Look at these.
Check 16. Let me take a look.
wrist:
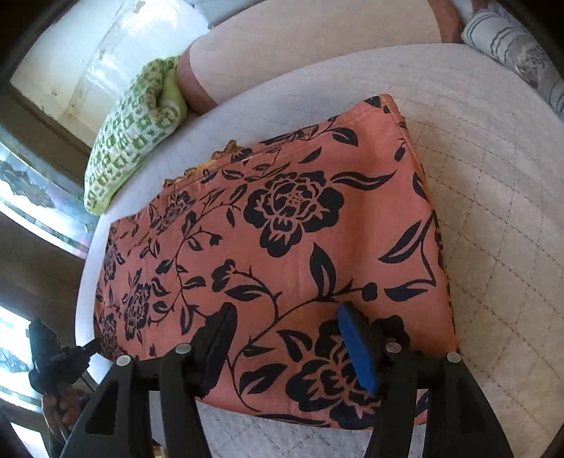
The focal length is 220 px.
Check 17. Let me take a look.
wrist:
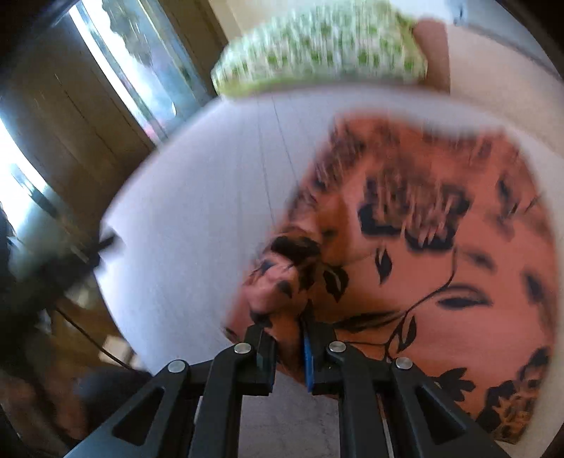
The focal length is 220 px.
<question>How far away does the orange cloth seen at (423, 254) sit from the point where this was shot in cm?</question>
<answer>13.5 cm</answer>
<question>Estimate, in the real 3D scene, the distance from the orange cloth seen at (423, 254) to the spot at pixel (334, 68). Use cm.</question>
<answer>43.0 cm</answer>
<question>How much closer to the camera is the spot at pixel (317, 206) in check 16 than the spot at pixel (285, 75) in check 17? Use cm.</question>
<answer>24.0 cm</answer>
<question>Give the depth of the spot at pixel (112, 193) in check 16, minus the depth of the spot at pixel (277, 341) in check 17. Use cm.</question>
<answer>48.2 cm</answer>
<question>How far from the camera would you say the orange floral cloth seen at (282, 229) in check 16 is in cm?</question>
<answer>14.7 cm</answer>
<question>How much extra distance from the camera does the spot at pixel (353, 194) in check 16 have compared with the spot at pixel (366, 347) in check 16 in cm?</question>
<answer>6.1 cm</answer>
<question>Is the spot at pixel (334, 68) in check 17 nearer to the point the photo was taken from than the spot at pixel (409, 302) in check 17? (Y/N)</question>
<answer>N</answer>
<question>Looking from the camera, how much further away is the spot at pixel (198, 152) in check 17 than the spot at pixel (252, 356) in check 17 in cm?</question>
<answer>36.0 cm</answer>
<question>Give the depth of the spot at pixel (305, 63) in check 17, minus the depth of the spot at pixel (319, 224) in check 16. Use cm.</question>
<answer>20.5 cm</answer>
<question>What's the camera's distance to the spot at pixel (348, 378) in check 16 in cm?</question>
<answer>9.1 cm</answer>
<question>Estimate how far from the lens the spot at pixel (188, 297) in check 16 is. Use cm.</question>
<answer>16.4 cm</answer>
